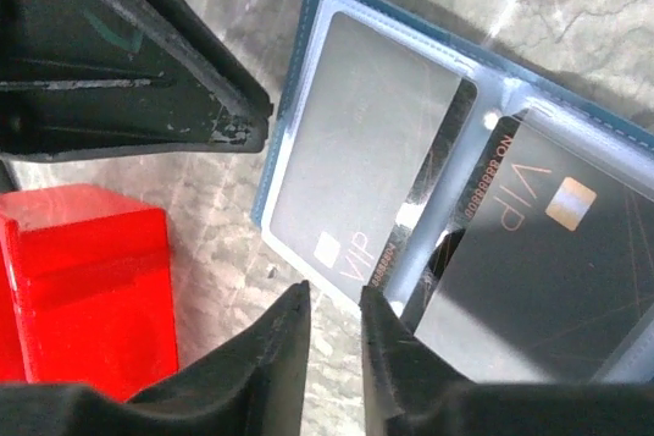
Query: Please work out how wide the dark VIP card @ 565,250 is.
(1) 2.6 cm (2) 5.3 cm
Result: 2
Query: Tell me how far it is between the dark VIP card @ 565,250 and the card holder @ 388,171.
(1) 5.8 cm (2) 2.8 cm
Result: 1
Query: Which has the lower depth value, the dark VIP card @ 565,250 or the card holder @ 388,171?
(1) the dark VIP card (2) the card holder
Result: 1
